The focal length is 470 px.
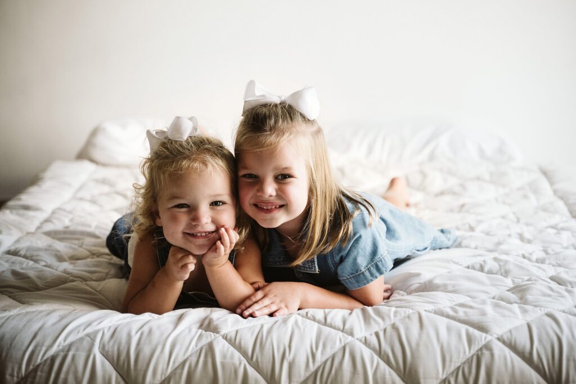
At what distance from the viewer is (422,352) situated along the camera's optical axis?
76 centimetres

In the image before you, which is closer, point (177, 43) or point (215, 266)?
point (215, 266)

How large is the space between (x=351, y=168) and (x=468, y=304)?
1104 mm

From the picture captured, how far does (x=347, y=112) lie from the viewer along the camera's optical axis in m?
2.71

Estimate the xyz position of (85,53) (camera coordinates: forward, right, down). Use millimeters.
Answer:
(2639, -1126, -771)

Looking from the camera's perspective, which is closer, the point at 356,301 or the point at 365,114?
the point at 356,301

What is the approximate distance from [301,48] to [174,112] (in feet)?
2.66

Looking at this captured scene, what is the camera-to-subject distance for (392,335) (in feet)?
2.62

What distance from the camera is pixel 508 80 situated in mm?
2623

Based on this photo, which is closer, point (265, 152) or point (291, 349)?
point (291, 349)

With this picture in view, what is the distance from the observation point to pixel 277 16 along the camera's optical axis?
2.57 metres

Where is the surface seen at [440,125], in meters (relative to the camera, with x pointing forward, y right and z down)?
(2.29, 0.73, -0.32)

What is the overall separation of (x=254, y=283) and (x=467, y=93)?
6.85 ft

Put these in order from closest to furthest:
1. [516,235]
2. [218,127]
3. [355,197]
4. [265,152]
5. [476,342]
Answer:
[476,342] < [265,152] < [355,197] < [516,235] < [218,127]

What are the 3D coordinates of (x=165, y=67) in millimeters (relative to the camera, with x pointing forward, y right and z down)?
(2652, -688, -699)

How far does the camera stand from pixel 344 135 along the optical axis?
2301 mm

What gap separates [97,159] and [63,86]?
800 mm

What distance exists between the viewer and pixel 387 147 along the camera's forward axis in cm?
221

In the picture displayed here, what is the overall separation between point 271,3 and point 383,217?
1724 mm

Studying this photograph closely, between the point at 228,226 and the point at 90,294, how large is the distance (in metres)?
0.37

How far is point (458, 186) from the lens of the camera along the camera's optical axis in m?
1.80

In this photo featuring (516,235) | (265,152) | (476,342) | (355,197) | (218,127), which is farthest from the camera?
(218,127)

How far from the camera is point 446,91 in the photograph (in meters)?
2.66
